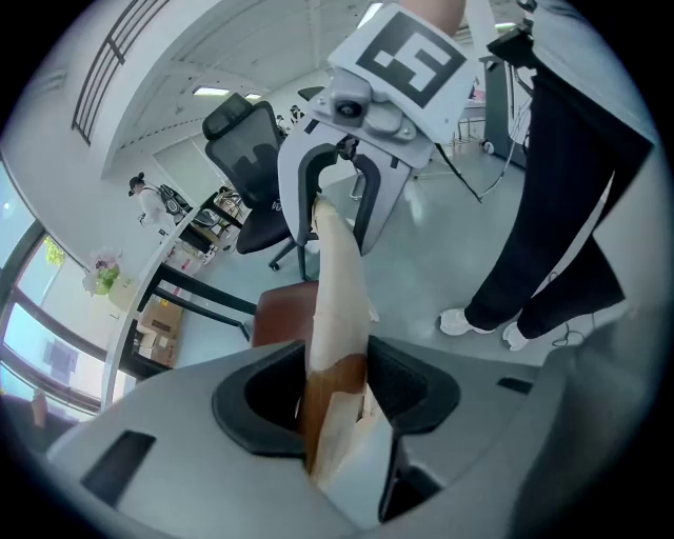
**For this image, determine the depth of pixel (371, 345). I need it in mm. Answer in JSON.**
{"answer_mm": 83}

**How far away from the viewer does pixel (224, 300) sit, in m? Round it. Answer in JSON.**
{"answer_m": 0.59}

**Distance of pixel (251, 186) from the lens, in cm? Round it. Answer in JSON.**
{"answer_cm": 92}

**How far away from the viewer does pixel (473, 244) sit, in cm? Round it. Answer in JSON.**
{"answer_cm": 72}

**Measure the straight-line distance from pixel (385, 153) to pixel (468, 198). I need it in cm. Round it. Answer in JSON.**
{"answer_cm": 127}

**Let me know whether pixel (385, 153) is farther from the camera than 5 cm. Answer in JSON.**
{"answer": true}

